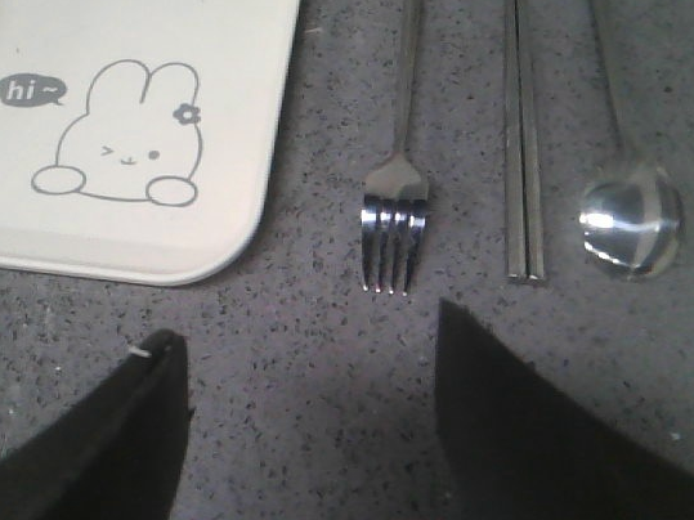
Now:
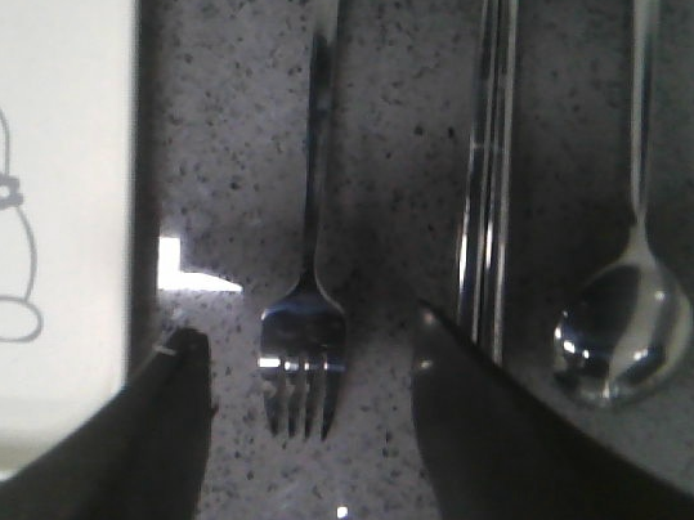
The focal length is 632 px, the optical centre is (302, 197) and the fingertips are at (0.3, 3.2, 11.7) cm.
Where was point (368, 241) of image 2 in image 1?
[438, 159]
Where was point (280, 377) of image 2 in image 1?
[374, 231]
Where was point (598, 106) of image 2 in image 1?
[587, 89]
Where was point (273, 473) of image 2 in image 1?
[363, 320]
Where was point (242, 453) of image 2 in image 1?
[338, 303]
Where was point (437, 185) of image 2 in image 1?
[485, 128]
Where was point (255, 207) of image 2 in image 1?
[357, 136]
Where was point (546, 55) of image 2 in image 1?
[549, 62]
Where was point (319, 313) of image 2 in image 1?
[407, 179]
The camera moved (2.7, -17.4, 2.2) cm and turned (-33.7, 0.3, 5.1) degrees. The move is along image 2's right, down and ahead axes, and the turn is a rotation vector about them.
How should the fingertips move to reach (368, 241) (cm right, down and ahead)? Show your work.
Same point in image 1: (438, 159)
Lens distortion: small
With the camera's turn undone = (438, 159) rotated by (33.7, -0.3, -5.1) degrees = (444, -298)
Disparity in y = -298 - 241 = -539 px
Pixels from centre = -298 - 197 = -495 px
Depth = (focal length * move down - pixels from centre * move ahead) / disparity = (632 * (-17.4) - (-495) * 2.2) / (-539) = (-10996.8 - (-1089)) / (-539) = -9907.8 / (-539) = 18.4 cm
Right of the camera = (x - centre x) * depth / focal length = (368 - 302) * 18.4 / 632 = 1.9 cm
Down from the camera = (y - centre y) * depth / focal length = (241 - 197) * 18.4 / 632 = 1.3 cm
From the fingertips = (right, down, depth) - fingertips = (1.9, 1.3, 18.4) - (0.3, 3.2, 11.7) = (1.6, -1.9, 6.7) cm
Is that point where the fingertips would close? no
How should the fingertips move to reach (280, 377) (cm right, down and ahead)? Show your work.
Same point in image 1: (374, 231)
Lens distortion: small
With the camera's turn undone = (374, 231) rotated by (33.7, -0.3, -5.1) degrees = (366, -185)
Disparity in y = -185 - 377 = -562 px
Pixels from centre = -185 - 197 = -382 px
Depth = (focal length * move down - pixels from centre * move ahead) / disparity = (632 * (-17.4) - (-382) * 2.2) / (-562) = (-10996.8 - (-840.4)) / (-562) = -10156.4 / (-562) = 18.1 cm
Right of the camera = (x - centre x) * depth / focal length = (280 - 302) * 18.1 / 632 = -0.6 cm
Down from the camera = (y - centre y) * depth / focal length = (377 - 197) * 18.1 / 632 = 5.2 cm
From the fingertips = (right, down, depth) - fingertips = (-0.6, 5.2, 18.1) - (0.3, 3.2, 11.7) = (-0.9, 2.0, 6.4) cm
Is that point where the fingertips would close? no
